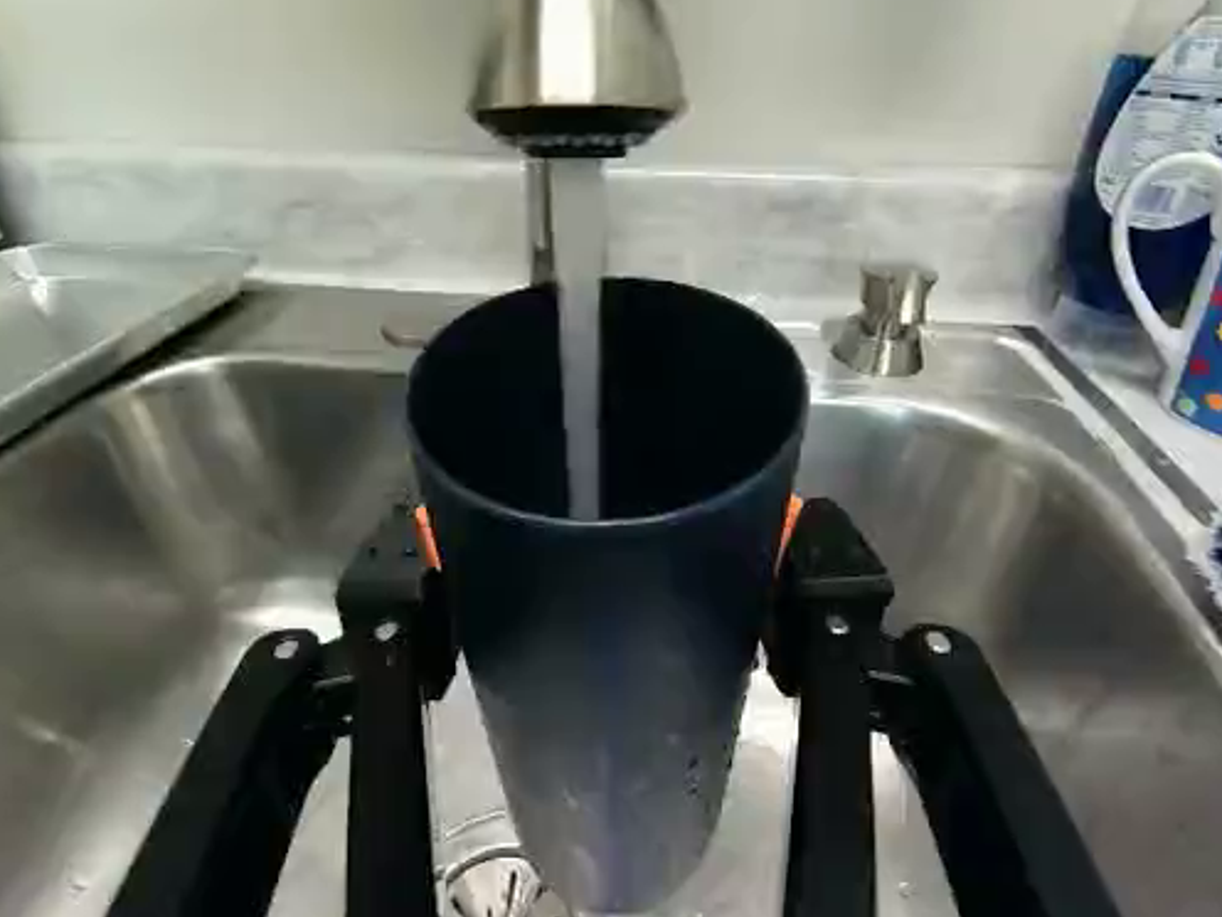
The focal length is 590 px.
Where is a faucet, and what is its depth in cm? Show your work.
Pixel: (875, 343)
Edges: (874, 376), (893, 264)
Apparent span = √((893 − 874)² + (376 − 264)²) = 114 px
True span ≈ 6.6 cm
Distance = focal length × true span ÷ apparent span = 590 × 6.6 ÷ 114 = 34.2 cm
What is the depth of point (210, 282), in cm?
41.0
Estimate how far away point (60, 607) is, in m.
0.32
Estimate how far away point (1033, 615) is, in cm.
28.7
